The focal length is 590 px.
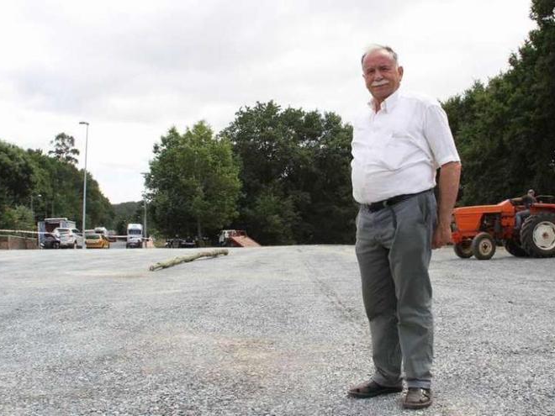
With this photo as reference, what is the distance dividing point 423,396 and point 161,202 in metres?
49.5

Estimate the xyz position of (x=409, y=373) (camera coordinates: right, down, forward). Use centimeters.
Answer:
(68, 85, 297)

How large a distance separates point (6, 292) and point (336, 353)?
5520 mm

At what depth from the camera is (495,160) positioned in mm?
27802

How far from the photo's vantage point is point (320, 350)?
4.21 metres

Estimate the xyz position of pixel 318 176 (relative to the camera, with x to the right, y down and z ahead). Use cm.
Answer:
(414, -323, 5902)

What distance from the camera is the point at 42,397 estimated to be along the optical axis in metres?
3.27

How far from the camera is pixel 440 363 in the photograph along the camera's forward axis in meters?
3.74

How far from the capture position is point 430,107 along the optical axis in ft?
9.84

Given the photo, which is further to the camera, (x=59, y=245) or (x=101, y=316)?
(x=59, y=245)

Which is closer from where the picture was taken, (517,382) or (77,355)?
(517,382)

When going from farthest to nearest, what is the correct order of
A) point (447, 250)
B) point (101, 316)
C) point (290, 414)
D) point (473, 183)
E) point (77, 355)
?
point (473, 183)
point (447, 250)
point (101, 316)
point (77, 355)
point (290, 414)

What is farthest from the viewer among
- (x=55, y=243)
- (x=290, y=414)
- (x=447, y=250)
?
(x=55, y=243)

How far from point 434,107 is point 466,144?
29.7 metres

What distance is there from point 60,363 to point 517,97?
2268 centimetres

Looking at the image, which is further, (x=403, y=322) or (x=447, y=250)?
(x=447, y=250)

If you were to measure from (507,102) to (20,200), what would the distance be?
48936 millimetres

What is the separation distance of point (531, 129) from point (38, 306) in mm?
20941

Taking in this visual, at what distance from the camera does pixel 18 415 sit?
2.97m

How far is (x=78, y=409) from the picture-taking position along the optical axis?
304 cm

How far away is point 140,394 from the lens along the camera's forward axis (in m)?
3.25

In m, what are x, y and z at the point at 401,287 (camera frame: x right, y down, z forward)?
(0.63, 0.41, 2.96)

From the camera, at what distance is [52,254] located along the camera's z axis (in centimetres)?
1929
